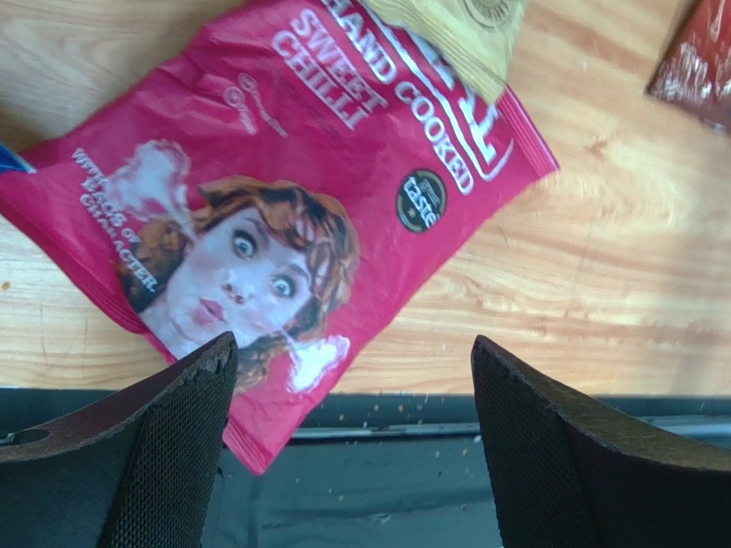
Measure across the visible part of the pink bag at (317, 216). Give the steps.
Real size ~ 16.3 cm
Edges: (166, 62), (404, 304)
Apparent size = sqrt((404 - 166)**2 + (304 - 62)**2) = 339 px
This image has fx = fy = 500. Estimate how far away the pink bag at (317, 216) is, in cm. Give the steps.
Depth = focal length * real size / apparent size = 500 * 16.3 / 339 = 24.0 cm
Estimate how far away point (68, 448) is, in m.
0.066
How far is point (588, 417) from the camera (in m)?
0.087
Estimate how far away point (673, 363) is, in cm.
49.5
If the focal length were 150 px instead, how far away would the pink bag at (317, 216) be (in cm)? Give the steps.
Depth = focal length * real size / apparent size = 150 * 16.3 / 339 = 7.2 cm
